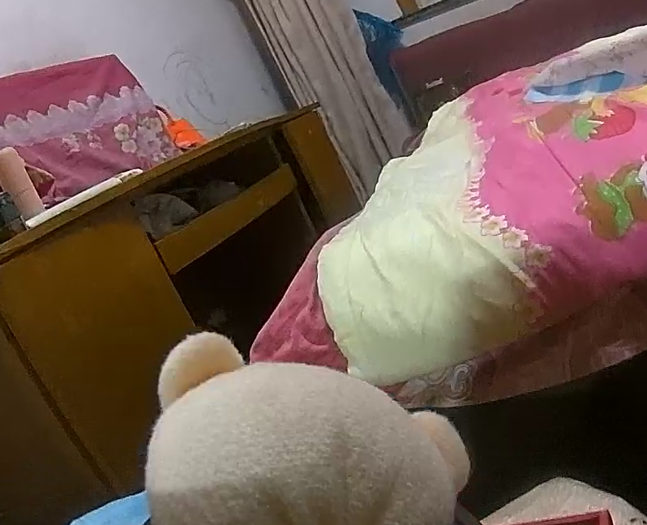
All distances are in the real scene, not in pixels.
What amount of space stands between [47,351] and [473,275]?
0.622 m

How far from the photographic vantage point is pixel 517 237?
46.5 cm

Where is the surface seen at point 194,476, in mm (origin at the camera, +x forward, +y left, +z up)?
(95, 22, -36)

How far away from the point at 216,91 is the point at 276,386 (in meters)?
2.506

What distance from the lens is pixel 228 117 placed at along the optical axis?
2488 millimetres

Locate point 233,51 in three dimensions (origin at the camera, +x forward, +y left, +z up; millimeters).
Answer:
(2709, 413, 1006)

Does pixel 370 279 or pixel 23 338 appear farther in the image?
pixel 23 338

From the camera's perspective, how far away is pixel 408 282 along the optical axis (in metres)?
0.510

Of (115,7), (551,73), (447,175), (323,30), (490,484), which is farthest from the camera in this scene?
(323,30)

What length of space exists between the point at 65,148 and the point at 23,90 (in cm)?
20.3

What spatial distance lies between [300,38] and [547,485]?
2.620 m

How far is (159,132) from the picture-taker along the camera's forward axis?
1730 mm

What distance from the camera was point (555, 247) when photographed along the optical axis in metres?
0.445

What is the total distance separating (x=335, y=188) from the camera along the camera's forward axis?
1.794 meters

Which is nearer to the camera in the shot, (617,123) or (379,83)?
(617,123)

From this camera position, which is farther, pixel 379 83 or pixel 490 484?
pixel 379 83

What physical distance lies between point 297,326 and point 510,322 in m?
0.215

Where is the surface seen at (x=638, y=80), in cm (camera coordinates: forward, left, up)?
(67.7, -39.7, 24.9)

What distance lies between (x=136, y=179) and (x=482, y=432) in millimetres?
776

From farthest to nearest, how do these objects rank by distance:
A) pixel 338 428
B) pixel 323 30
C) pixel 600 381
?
1. pixel 323 30
2. pixel 600 381
3. pixel 338 428

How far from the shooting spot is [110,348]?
905 millimetres

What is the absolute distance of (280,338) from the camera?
0.598 m

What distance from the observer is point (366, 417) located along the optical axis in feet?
0.356
